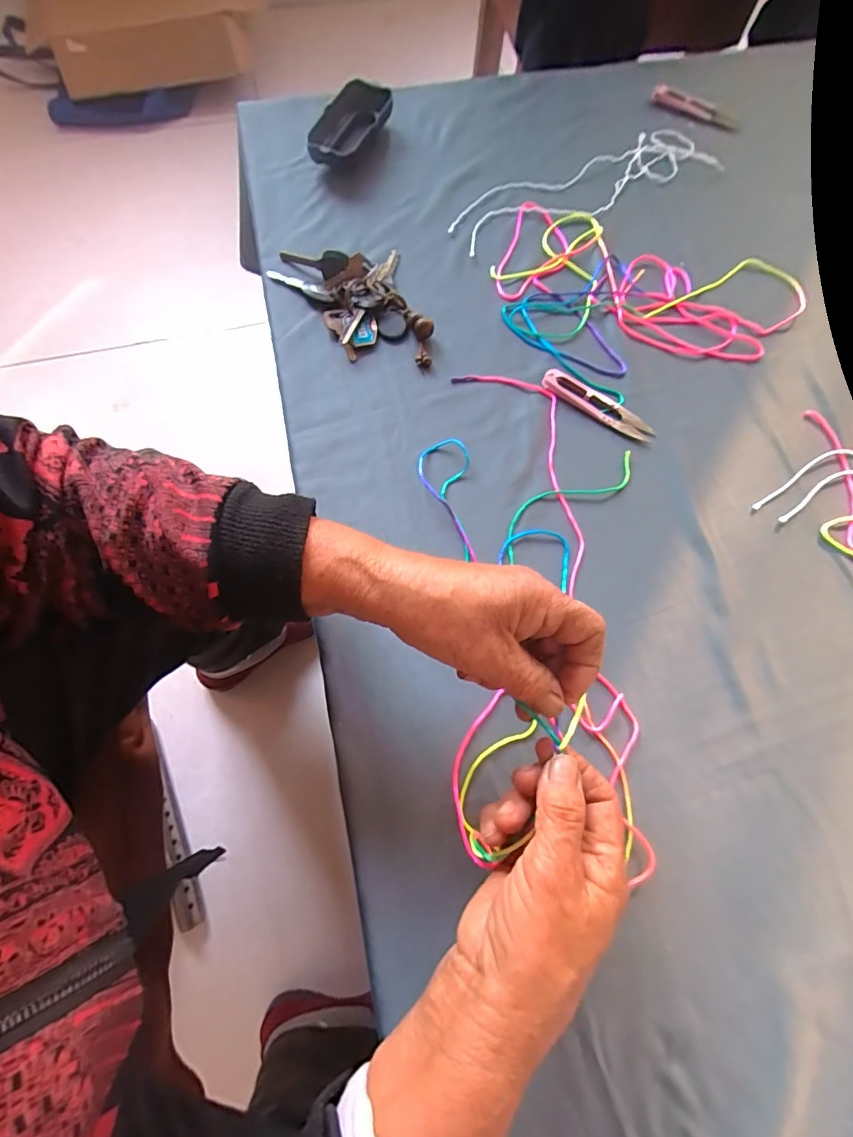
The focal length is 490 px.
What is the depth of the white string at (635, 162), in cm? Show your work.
Opposite edges: (449, 235), (695, 143)
Real span ≈ 26.7 cm
Span in the image = sqrt((695 - 449)^2 + (235 - 143)^2) = 263 px
Depth = focal length * real span / span in the image = 490 * 26.7 / 263 = 49.7 cm
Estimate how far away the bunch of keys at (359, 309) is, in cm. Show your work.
Opposite edges: (266, 272), (430, 367)
Real span ≈ 16.9 cm
Span in the image = sqrt((430 - 266)^2 + (367 - 272)^2) = 190 px
Depth = focal length * real span / span in the image = 490 * 16.9 / 190 = 43.6 cm
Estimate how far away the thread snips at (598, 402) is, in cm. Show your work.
Opposite edges: (544, 373), (652, 439)
Real span ≈ 10.8 cm
Span in the image = sqrt((652 - 544)^2 + (439 - 373)^2) = 127 px
Depth = focal length * real span / span in the image = 490 * 10.8 / 127 = 41.7 cm
